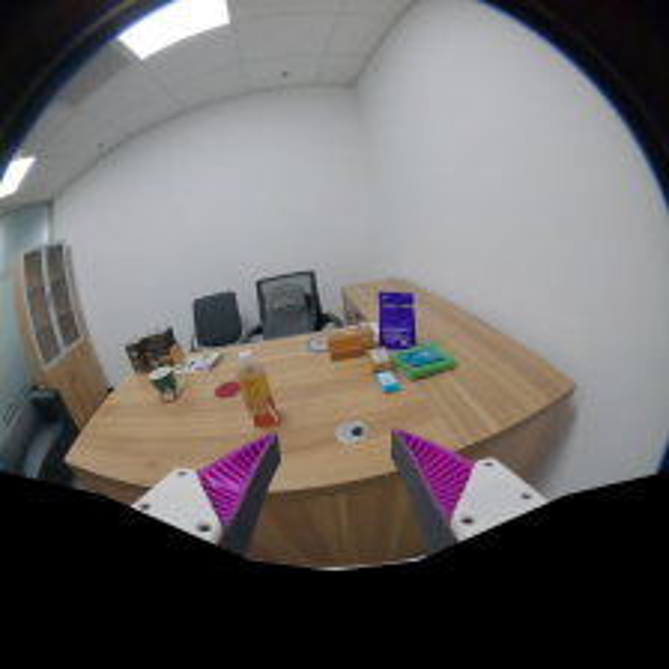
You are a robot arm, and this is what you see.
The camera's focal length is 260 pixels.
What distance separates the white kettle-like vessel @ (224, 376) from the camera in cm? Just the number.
Not in frame
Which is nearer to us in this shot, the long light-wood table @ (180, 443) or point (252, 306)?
long light-wood table @ (180, 443)
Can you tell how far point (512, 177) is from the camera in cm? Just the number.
59.5
